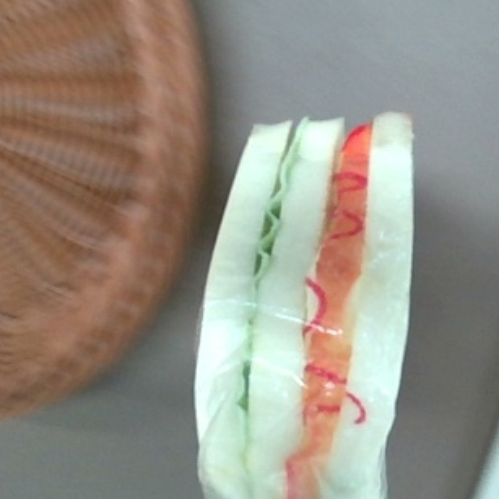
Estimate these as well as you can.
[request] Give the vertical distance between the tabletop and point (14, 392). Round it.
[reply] 0.06 metres
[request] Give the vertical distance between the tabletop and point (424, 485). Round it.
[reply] 0.00 metres
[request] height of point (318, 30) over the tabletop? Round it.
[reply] 0.00 metres
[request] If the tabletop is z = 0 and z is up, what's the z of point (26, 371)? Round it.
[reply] 0.05 metres
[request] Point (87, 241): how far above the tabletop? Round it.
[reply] 0.02 metres
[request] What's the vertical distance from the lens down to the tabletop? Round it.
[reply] 0.30 metres
